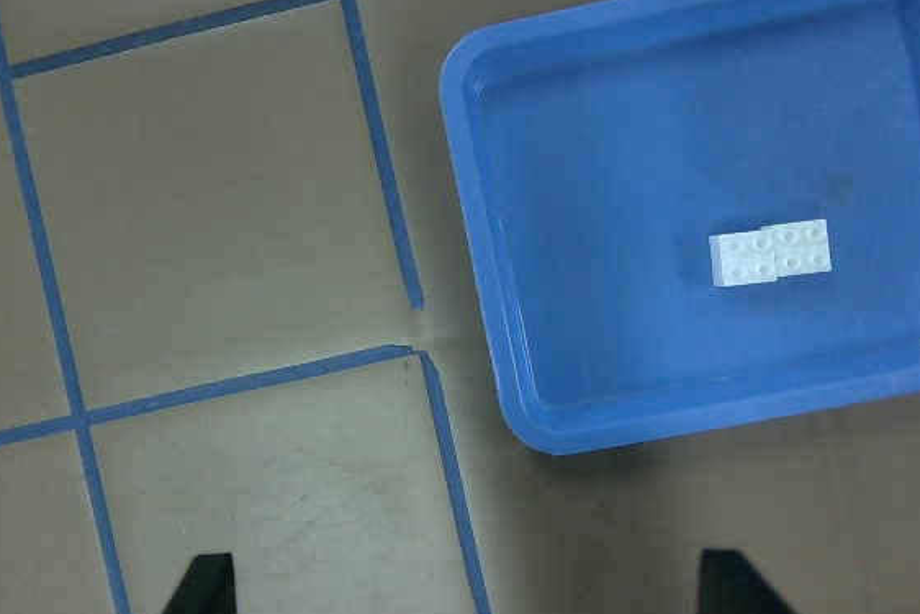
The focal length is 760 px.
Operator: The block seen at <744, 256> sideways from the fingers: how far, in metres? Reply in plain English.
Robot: That's 0.191 m to the right.
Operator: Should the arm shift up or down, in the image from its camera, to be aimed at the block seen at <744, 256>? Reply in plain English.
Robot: I'd say up.
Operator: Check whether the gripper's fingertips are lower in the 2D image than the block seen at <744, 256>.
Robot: Yes.
